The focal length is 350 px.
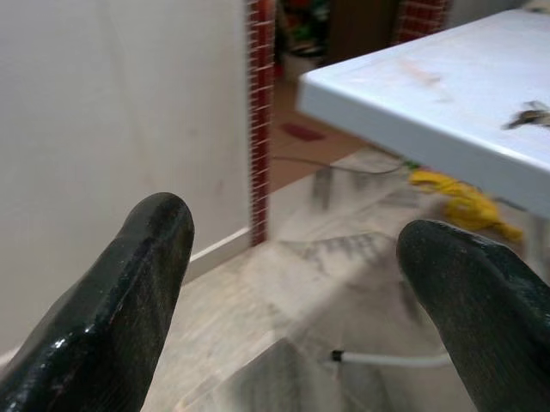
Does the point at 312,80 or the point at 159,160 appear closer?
the point at 312,80

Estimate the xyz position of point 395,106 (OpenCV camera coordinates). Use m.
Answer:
(0.126, -0.104, 0.370)

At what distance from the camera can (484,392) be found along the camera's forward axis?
72 mm

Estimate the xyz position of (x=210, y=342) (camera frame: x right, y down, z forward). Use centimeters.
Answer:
(-17.6, 36.1, 91.7)

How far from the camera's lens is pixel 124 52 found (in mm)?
674

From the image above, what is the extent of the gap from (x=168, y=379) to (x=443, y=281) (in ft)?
2.98

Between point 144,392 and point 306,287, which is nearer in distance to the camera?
point 144,392

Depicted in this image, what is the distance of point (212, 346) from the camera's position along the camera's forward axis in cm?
90.9

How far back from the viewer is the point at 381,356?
85.9 cm

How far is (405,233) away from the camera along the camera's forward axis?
0.337 feet

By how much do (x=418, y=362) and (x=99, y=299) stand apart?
0.89 meters

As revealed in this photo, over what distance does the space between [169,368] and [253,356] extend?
0.21 meters

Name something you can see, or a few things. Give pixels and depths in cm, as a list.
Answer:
- table (447, 93): 40.7 cm

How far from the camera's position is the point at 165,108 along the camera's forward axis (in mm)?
783

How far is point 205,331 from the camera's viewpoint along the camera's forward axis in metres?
0.94

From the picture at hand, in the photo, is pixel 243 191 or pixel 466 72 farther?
pixel 243 191

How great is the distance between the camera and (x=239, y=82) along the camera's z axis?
876mm

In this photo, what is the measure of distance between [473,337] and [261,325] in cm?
94.2
